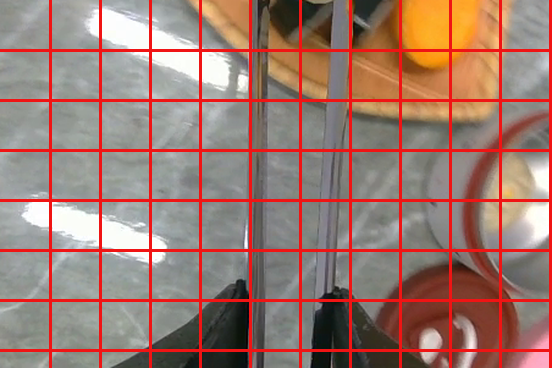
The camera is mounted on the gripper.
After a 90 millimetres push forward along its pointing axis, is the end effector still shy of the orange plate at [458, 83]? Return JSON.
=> {"result": true}
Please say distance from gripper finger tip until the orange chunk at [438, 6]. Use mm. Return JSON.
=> {"result_mm": 215}
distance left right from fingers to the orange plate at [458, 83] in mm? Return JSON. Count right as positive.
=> {"right_mm": 98}
